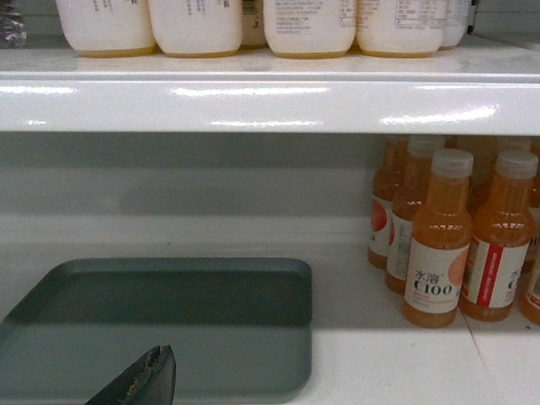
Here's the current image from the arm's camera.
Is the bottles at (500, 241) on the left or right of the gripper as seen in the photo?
right

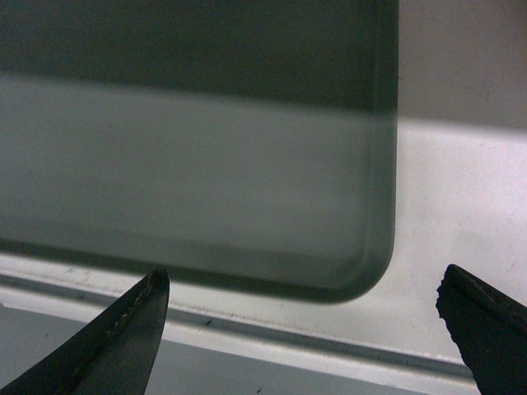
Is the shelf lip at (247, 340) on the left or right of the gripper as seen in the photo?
left

